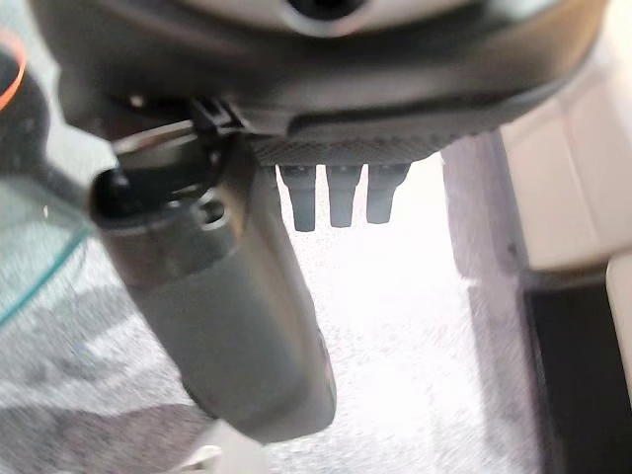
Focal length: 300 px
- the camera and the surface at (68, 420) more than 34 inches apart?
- no
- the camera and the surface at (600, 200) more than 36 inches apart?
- no
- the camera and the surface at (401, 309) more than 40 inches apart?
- no
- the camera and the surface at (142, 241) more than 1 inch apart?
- yes
